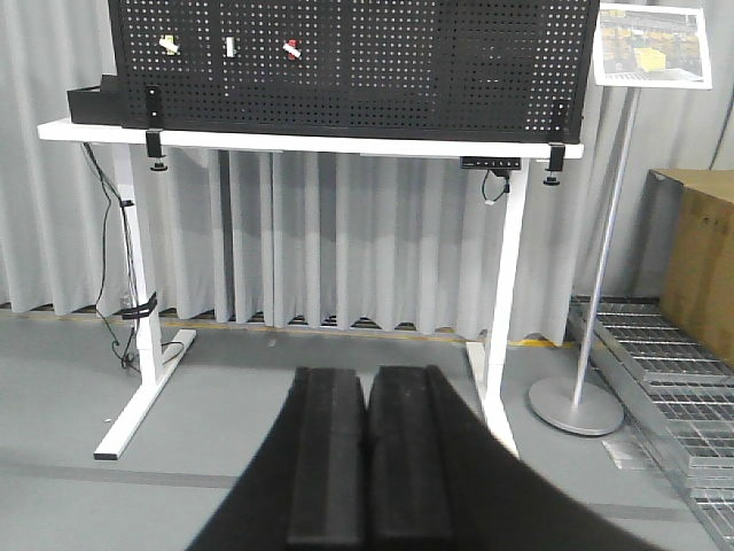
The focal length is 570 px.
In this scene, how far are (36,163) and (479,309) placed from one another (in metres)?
1.677

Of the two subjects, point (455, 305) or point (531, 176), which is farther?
point (455, 305)

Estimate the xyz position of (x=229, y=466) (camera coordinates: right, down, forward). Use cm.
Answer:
(-34.7, 53.7, 146.6)

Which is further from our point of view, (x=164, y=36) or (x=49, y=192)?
(x=49, y=192)

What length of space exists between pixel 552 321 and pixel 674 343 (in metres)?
0.431

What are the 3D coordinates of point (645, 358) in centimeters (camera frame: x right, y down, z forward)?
(82.2, 29.7, 168.1)

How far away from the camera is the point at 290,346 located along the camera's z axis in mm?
2064

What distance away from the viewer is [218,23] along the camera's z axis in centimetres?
117.2

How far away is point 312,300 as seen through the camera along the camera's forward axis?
2.135 metres

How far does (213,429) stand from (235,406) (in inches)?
4.56

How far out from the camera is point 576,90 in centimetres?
120.7

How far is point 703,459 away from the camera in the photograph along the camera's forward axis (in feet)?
4.500

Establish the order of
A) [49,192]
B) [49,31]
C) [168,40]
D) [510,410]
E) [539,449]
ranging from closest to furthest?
[168,40] → [539,449] → [510,410] → [49,31] → [49,192]

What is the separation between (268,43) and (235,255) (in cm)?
103.2

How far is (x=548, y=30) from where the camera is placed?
3.826ft

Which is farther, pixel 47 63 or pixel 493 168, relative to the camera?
pixel 47 63

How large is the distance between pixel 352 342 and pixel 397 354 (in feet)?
0.586

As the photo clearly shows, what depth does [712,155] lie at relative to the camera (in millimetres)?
2073

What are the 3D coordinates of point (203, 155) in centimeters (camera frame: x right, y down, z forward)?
(-56.7, -35.8, 199.8)

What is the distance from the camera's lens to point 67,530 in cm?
125.3

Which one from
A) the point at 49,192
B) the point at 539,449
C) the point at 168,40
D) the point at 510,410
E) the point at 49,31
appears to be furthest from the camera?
the point at 49,192

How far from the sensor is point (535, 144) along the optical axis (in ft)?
4.090

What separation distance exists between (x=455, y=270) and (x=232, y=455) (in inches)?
40.48
